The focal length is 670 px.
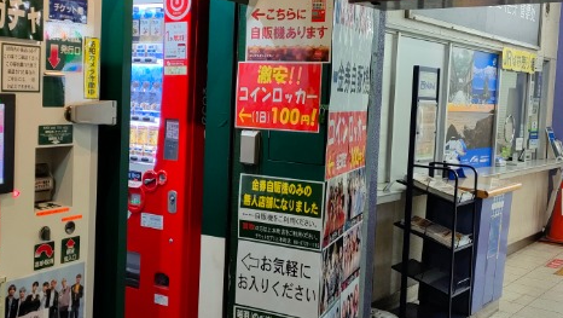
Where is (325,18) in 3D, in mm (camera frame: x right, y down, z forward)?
(221, -708, 3369)

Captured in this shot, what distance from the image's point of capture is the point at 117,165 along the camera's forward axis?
2804 millimetres

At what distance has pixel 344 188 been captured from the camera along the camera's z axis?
3743 millimetres

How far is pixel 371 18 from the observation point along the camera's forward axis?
12.9ft

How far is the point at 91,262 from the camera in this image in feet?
8.82

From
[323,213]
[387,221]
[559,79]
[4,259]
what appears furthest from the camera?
[559,79]

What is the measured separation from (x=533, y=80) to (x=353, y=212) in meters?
5.50

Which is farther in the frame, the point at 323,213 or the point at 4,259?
the point at 323,213

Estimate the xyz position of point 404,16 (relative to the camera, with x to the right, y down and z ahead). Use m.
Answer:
(0.96, -1.11, 5.24)

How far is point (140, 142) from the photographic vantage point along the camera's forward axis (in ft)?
13.7

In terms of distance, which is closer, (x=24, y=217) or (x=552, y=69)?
(x=24, y=217)

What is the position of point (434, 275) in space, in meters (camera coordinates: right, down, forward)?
(1.15, 0.87, 5.14)

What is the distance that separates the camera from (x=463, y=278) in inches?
205

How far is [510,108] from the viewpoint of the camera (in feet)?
26.4

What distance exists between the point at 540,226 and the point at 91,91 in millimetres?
7411

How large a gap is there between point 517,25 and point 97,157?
6341mm

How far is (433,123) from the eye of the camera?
5.97 m

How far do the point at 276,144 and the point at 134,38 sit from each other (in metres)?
1.28

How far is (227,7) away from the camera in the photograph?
3697 mm

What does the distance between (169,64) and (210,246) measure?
1114 millimetres

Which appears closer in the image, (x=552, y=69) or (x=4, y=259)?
(x=4, y=259)

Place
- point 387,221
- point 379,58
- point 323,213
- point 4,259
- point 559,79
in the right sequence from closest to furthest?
point 4,259 → point 323,213 → point 379,58 → point 387,221 → point 559,79

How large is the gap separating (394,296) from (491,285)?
79 centimetres
